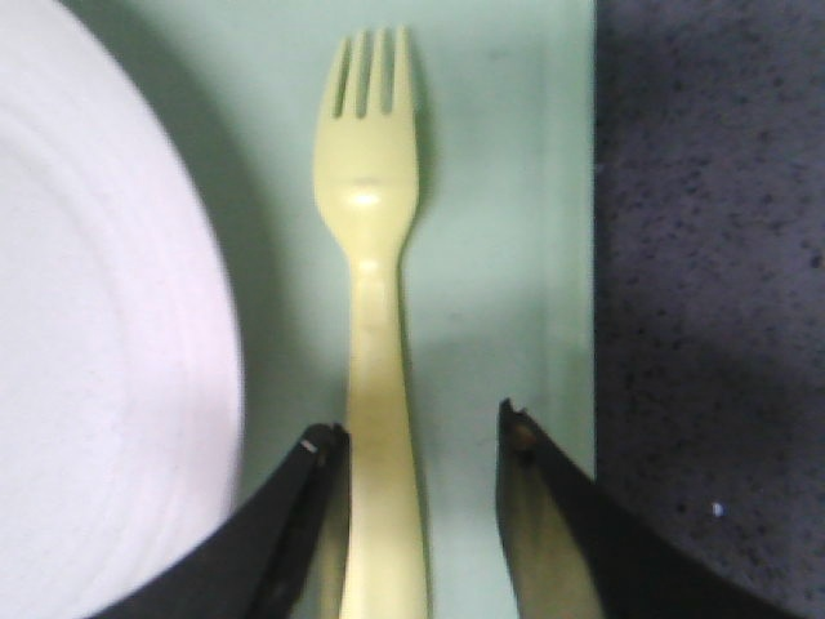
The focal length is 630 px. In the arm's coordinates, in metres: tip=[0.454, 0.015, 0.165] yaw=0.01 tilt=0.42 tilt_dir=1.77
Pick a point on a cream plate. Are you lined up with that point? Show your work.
Cream plate: at (121, 366)
Spot straight below the gripper: (439, 427)
Error right in the image ≈ -0.082 m
Error up in the image ≈ 0.018 m
Image right, in the arm's axes = (cos(yaw), sin(yaw)) = (cos(0.01), sin(0.01)) = (1.000, 0.010)
Image up, in the arm's axes = (-sin(yaw), cos(yaw)) = (-0.010, 1.000)
Move = error right × image right + error up × image up = -0.082 × (1.000, 0.010) + 0.018 × (-0.010, 1.000) = (-0.082, 0.017) m
Target = tip + move = (0.454, 0.015) + (-0.082, 0.017) = (0.372, 0.032) m
Distance to move = √((-0.082)² + 0.017²) = 0.084 m
Lined up (within 0.02 m)? 0.084 ≥ 0.02, so no
